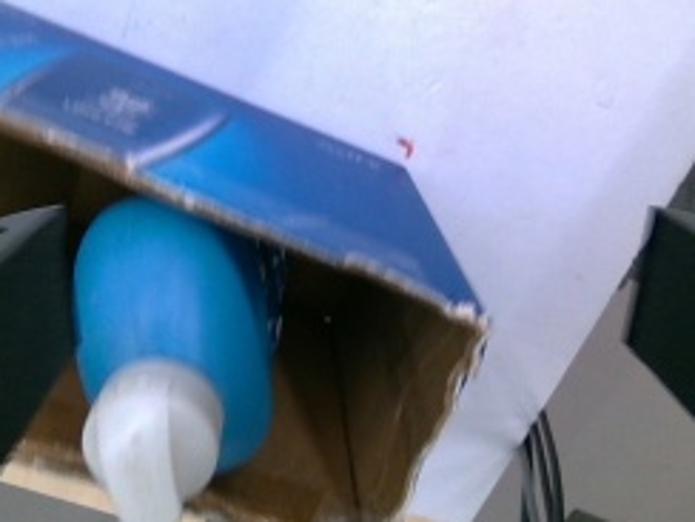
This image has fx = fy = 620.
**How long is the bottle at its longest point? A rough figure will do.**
around 8cm

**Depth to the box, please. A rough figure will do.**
around 16cm

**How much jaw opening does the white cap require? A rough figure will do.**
around 3cm

